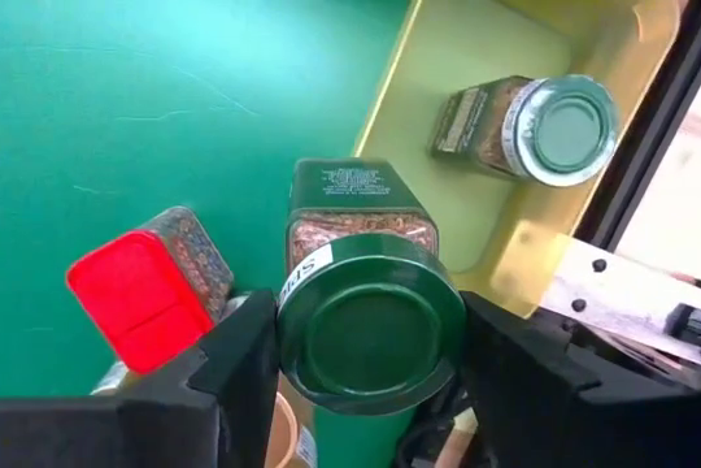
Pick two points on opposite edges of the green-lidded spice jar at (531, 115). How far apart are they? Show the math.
Real size ≈ 4.0 cm
Edge pixels: (516, 175), (540, 80)
Size in pixels = √((540 − 516)² + (175 − 80)²) = 98 px
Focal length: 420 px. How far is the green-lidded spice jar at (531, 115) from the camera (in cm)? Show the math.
Distance = focal length × real size / size in pixels = 420 × 4.0 / 98 = 17.1 cm
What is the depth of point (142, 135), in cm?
26.4
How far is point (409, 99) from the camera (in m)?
0.274
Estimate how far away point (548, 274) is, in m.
0.246
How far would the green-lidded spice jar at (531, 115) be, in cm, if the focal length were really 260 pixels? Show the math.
Distance = focal length × real size / size in pixels = 260 × 4.0 / 98 = 10.6 cm
